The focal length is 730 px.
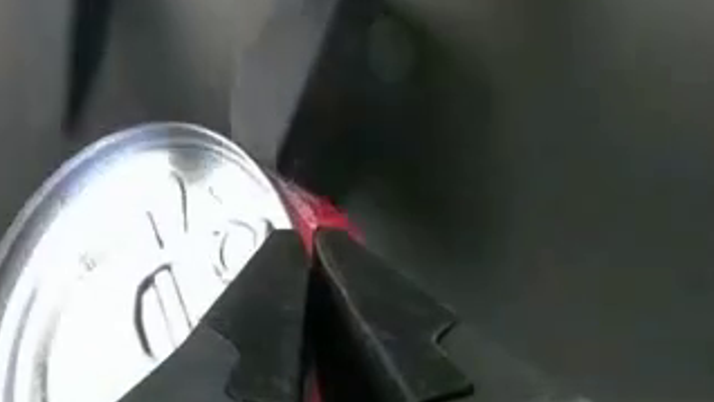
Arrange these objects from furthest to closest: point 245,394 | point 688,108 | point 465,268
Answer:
point 688,108
point 465,268
point 245,394

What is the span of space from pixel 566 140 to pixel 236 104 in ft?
0.299

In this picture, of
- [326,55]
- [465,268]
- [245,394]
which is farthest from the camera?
[465,268]

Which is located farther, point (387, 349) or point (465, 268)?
point (465, 268)

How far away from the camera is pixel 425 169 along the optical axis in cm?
20.1

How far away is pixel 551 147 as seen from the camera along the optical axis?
204mm

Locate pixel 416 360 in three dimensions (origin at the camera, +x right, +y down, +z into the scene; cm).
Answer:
(0.5, 1.4, 7.0)

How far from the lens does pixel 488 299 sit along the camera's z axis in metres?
0.181

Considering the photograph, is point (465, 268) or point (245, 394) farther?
point (465, 268)

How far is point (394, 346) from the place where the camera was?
7.2 centimetres

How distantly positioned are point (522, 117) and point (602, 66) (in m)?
0.031

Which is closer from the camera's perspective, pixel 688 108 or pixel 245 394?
pixel 245 394

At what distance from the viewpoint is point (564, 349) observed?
0.573 feet

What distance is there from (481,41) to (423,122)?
0.118 ft

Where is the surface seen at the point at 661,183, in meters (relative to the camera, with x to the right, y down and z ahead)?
(0.076, -0.005, 0.197)

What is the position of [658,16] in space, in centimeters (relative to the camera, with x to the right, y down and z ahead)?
(8.9, -5.5, 22.8)

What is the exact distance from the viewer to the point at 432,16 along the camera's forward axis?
0.759 ft

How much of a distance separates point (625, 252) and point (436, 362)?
0.130 metres

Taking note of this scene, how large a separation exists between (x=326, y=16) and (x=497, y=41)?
81mm

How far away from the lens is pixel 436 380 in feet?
0.218

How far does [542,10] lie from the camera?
23.1cm

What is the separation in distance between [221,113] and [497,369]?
0.518 feet

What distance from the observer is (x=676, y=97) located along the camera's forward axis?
21.2 centimetres
